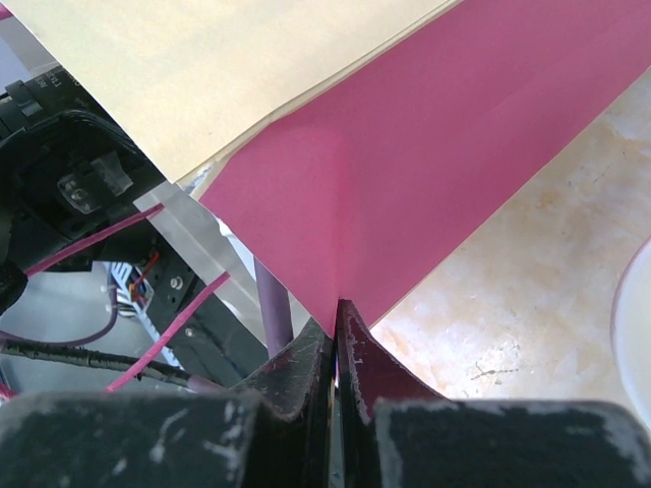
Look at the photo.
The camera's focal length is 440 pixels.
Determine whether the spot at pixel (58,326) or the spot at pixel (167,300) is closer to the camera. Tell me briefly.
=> The spot at pixel (167,300), I think.
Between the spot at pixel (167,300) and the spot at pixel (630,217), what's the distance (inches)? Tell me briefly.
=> About 16.8 inches apart.
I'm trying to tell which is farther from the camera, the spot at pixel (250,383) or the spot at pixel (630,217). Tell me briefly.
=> the spot at pixel (630,217)
